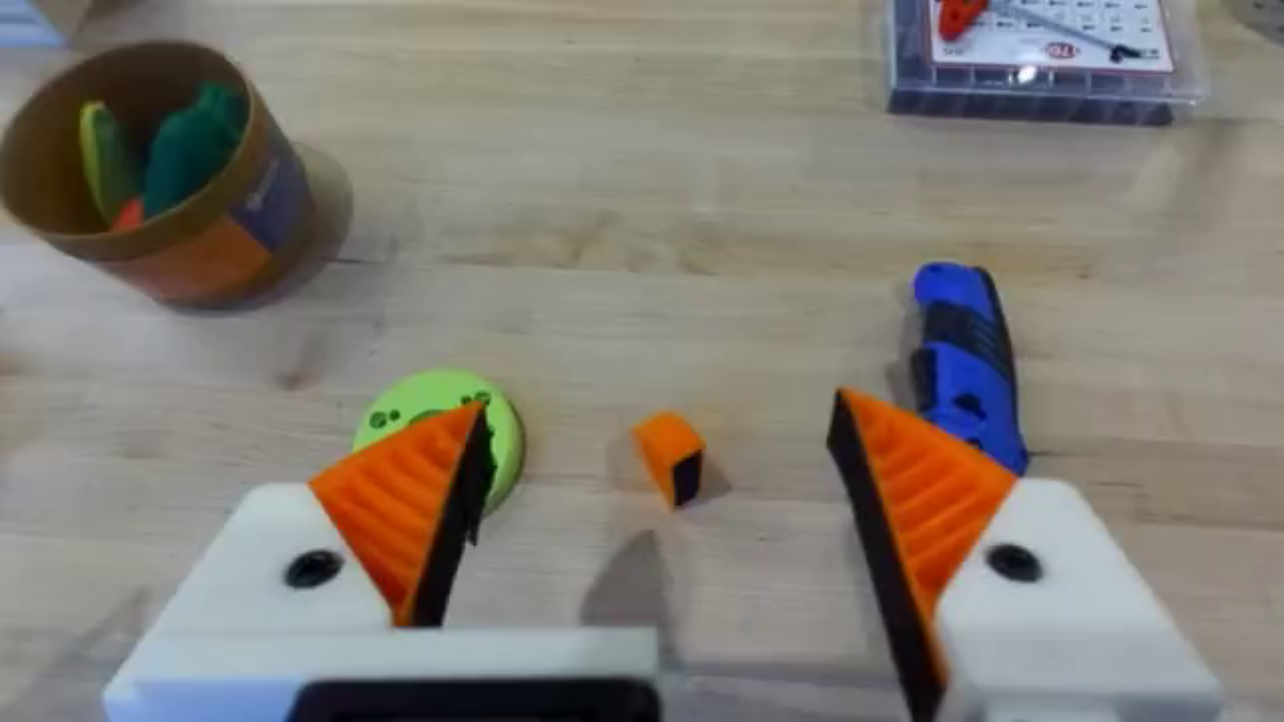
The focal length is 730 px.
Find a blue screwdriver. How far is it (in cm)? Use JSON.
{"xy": [966, 362], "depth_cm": 38.3}
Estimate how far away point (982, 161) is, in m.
0.476
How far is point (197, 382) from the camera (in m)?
0.439
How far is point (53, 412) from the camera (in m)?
0.435
